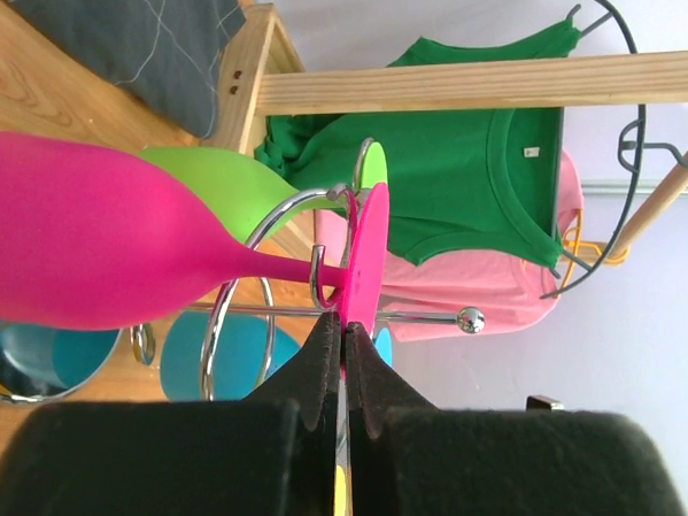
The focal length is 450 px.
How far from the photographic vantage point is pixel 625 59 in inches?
16.98

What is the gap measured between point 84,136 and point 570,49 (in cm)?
53.3

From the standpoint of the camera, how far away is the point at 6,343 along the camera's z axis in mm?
290

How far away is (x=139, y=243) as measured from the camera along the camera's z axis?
0.13 metres

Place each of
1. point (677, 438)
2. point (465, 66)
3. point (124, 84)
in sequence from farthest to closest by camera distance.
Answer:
point (677, 438), point (465, 66), point (124, 84)

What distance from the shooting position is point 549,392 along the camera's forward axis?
923 millimetres

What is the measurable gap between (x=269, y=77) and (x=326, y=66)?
10.79 inches

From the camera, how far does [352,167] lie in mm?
620

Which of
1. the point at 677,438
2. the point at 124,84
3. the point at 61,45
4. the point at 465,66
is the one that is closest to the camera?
the point at 61,45

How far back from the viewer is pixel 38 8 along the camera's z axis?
0.976 ft

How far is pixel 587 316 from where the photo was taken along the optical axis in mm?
939

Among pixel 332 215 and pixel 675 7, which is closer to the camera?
pixel 675 7

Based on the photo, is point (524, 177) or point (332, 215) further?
point (332, 215)

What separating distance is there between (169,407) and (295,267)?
0.380 ft

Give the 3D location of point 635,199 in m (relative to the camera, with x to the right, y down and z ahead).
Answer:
(0.599, -0.120, 0.913)

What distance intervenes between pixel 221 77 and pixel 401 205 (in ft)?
0.92

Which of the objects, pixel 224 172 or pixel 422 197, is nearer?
pixel 224 172

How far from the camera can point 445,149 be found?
583 mm

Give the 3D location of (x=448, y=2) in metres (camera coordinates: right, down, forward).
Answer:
(0.146, -0.355, 0.622)

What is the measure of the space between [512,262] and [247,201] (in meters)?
0.71

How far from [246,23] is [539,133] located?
39.1 centimetres

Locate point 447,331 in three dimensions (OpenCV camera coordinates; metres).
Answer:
(0.215, 0.153, 0.935)

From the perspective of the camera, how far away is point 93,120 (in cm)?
36.5
